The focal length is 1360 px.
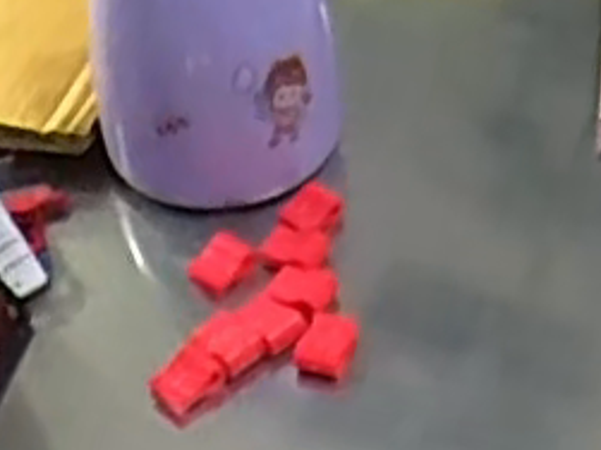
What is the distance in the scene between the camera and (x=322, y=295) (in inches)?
23.97

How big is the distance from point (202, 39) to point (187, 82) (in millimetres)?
21

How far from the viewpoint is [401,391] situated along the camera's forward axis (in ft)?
4.616

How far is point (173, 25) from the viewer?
604 millimetres

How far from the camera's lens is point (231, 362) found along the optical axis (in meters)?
0.588

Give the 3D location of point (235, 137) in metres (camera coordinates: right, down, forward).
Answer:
(-0.030, -0.041, 0.635)

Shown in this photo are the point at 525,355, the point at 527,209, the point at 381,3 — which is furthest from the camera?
the point at 525,355

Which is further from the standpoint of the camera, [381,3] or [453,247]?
[453,247]

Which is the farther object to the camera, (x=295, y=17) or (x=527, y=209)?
(x=527, y=209)

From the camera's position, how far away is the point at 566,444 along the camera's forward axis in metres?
1.463

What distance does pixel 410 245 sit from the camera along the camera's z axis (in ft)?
4.199

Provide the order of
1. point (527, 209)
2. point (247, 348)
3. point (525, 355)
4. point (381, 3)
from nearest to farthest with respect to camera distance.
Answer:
point (247, 348) → point (381, 3) → point (527, 209) → point (525, 355)

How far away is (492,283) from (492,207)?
0.112 meters

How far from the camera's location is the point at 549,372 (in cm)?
141.6

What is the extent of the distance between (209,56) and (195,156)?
0.053 meters

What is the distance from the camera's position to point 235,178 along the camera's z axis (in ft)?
2.130

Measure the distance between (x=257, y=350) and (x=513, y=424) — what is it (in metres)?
0.905

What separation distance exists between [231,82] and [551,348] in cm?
85.4

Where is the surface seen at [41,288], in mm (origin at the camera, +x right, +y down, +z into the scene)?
(-116, 28, 633)

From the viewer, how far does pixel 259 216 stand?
66.2 cm

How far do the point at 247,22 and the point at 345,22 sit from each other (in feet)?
0.868

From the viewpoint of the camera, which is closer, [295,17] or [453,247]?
[295,17]

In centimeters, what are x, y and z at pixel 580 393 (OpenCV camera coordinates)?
(29.8, 18.0, 143.8)
